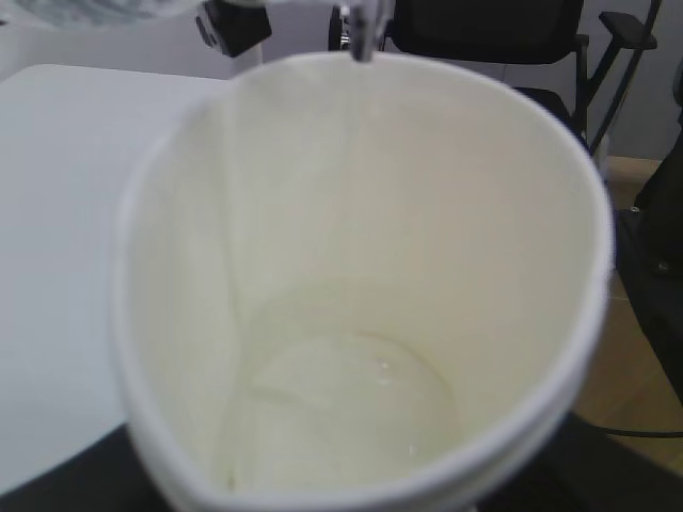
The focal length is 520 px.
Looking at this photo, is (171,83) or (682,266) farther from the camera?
(171,83)

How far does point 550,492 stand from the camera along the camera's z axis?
0.216 ft

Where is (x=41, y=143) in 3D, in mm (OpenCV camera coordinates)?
(-308, -97, 543)

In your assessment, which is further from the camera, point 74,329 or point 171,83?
point 171,83

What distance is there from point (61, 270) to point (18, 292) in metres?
0.031

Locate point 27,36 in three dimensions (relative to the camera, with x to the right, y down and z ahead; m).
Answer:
(-0.425, -0.273, 0.715)

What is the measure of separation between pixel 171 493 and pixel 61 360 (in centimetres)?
31.0

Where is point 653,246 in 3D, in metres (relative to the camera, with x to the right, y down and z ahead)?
(0.246, 0.007, 0.417)

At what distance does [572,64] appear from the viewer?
1.638 meters

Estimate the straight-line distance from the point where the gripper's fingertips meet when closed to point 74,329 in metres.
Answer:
0.294

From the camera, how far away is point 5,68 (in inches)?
27.04

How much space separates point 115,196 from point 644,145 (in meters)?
1.898

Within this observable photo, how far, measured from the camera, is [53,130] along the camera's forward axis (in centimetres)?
56.3

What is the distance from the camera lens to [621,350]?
1.246 m

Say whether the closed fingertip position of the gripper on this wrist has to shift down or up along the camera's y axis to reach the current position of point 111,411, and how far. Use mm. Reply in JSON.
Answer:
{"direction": "down", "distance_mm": 68}

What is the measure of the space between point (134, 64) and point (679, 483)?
0.988 meters

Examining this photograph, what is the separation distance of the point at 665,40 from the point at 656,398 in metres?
1.128

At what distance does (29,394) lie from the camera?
312 mm

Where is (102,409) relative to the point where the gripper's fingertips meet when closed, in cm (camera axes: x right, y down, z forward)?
(-14.0, 6.7, 18.5)

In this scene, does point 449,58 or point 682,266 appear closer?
point 682,266

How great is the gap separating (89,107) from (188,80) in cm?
12.7

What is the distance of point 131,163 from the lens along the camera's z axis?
515mm

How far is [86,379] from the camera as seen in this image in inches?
12.66

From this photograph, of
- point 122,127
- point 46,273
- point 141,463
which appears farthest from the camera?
point 122,127

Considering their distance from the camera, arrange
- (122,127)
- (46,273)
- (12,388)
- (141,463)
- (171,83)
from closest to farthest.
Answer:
(141,463) < (12,388) < (46,273) < (122,127) < (171,83)

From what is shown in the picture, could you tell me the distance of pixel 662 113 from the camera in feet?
5.841

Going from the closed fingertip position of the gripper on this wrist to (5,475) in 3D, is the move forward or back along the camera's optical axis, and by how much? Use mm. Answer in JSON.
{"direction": "forward", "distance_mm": 153}
